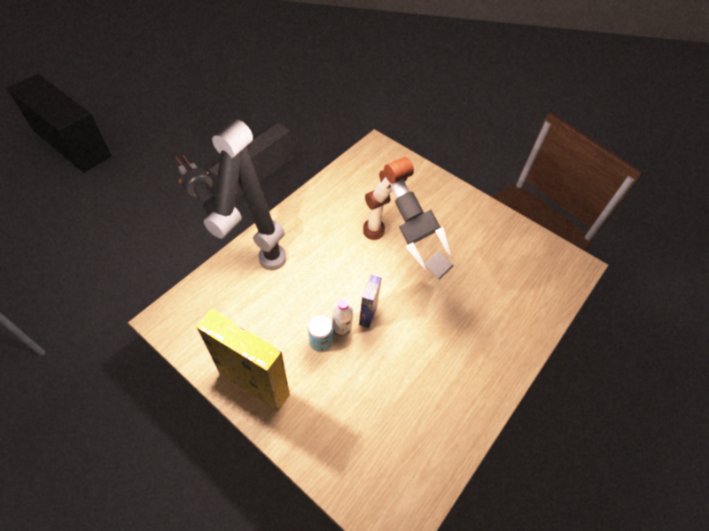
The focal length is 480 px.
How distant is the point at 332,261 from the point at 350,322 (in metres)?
0.284

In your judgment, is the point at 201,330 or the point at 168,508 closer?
the point at 201,330

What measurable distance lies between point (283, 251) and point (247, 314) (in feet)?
0.797

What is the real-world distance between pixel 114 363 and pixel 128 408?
229mm

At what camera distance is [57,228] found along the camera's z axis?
2.523m

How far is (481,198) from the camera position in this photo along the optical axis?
182.8 centimetres

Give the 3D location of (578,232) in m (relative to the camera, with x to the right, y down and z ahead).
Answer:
(0.962, -0.143, 2.067)

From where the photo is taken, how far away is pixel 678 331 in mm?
2340

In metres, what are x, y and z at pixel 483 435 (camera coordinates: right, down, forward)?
(0.355, 0.470, 1.325)

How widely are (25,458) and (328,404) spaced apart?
1377 mm

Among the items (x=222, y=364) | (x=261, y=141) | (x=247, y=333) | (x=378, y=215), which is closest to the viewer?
(x=247, y=333)

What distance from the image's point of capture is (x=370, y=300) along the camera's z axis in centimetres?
135.6

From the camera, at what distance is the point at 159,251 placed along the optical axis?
2.469m

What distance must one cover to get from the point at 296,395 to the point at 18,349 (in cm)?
153.9

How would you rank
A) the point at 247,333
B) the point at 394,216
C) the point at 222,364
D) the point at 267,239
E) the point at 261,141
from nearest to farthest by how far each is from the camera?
the point at 247,333 → the point at 222,364 → the point at 267,239 → the point at 394,216 → the point at 261,141

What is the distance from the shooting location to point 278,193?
8.965 ft

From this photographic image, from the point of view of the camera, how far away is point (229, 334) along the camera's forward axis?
113.6cm

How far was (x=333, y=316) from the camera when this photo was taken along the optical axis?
139.7 centimetres

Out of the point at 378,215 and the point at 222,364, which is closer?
the point at 222,364

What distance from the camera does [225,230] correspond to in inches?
51.38

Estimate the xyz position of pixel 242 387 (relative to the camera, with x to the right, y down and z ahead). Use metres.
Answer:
(-0.316, 0.343, 1.355)

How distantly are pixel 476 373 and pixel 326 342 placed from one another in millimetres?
454
